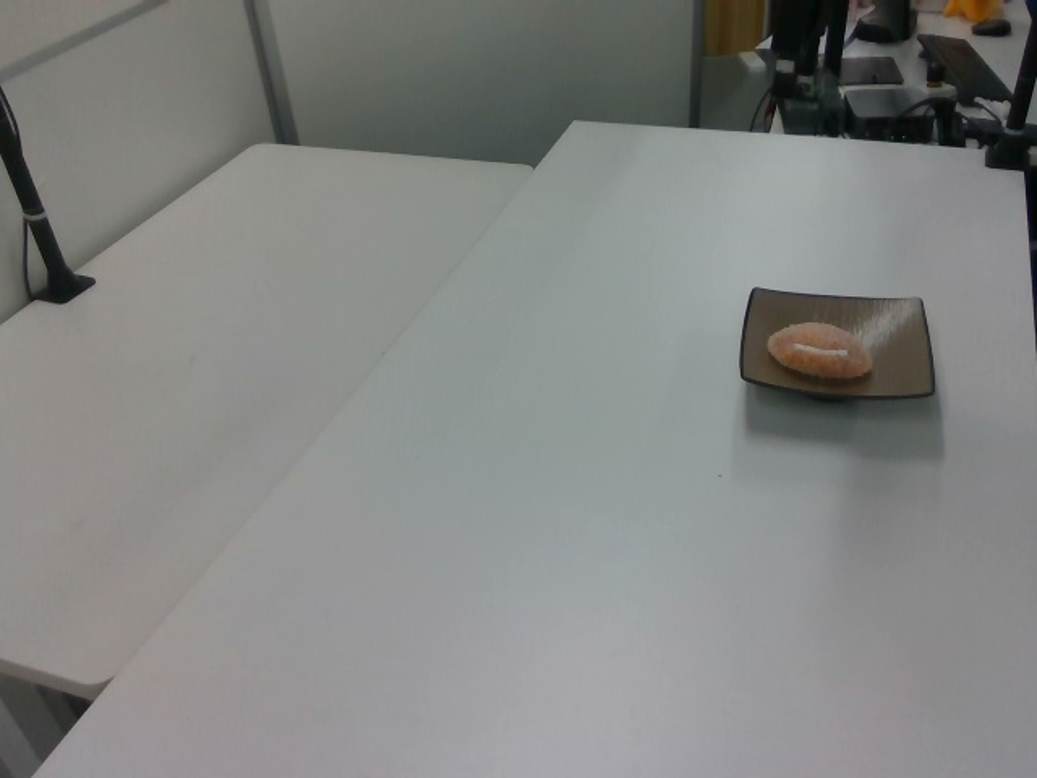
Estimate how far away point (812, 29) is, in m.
0.92
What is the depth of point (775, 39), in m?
0.91
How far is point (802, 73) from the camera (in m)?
1.02
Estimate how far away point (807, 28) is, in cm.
92.0
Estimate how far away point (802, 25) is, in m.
0.89
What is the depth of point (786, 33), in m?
0.93
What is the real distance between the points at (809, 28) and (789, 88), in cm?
5.5
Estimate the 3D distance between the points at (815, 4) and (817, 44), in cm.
8.3
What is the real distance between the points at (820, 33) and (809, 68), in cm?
3.7
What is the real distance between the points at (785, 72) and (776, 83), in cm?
1.3
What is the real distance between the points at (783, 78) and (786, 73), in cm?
0.5
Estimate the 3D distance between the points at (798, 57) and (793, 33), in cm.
2.6
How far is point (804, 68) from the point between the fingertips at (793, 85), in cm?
4.4
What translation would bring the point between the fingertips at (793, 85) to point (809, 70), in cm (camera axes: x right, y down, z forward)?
2.4, -2.4, 2.8
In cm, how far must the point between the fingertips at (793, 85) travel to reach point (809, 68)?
4.4
